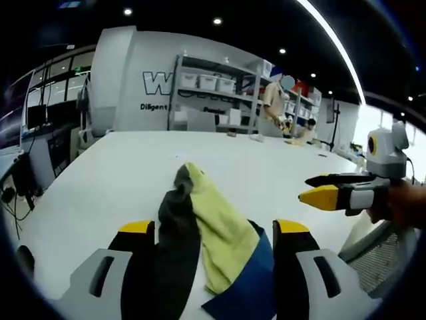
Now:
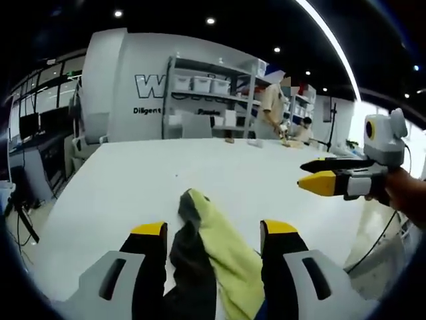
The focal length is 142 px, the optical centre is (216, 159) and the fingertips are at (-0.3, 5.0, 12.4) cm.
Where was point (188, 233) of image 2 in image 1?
[178, 192]
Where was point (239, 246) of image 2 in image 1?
[229, 212]
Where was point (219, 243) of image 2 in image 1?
[209, 208]
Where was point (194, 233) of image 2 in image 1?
[184, 192]
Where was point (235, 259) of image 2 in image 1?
[223, 223]
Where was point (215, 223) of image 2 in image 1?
[207, 190]
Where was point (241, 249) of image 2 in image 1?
[231, 215]
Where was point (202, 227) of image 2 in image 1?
[193, 193]
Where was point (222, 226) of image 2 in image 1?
[214, 194]
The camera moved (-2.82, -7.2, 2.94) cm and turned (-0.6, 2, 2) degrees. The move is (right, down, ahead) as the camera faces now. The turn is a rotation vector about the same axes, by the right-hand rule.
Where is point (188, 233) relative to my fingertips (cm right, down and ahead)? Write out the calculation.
Match in image 1: (178, 192)
Lens distortion: too large to triangulate
Estimated depth ≈ 23.8 cm
Right of the camera ≈ -5.3 cm
Down from the camera ≈ 13.8 cm
From the fingertips = (right, down, depth) - fingertips = (-5.3, 13.8, 23.8) - (-0.3, 5.0, 12.4) = (-5.0, 8.8, 11.4) cm
Is that point where the fingertips would close? no
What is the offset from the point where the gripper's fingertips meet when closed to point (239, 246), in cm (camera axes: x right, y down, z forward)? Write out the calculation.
Match in image 1: (229, 212)
Lens distortion: too large to triangulate
Estimated depth ≈ 23.3 cm
Right of the camera ≈ 4.4 cm
Down from the camera ≈ 16.6 cm
From the fingertips = (right, down, depth) - fingertips = (4.4, 16.6, 23.3) - (-0.3, 5.0, 12.4) = (4.7, 11.6, 10.9) cm
Is that point where the fingertips would close? no
